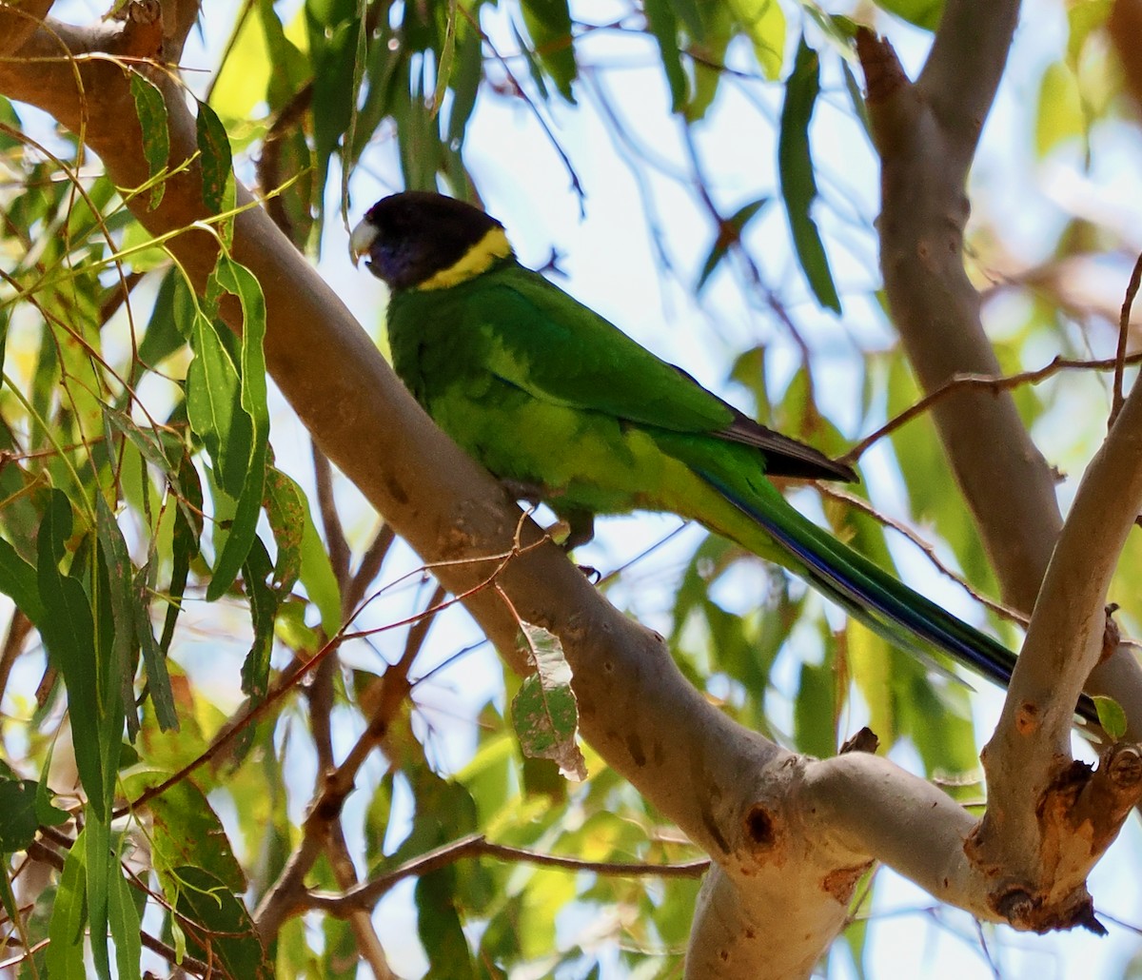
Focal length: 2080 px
the green parrot seen at (613, 415) width across: 72 millimetres
the green parrot seen at (613, 415) tip-to-tip length: 350 millimetres
the green parrot seen at (613, 415) depth from viewpoint: 829 millimetres
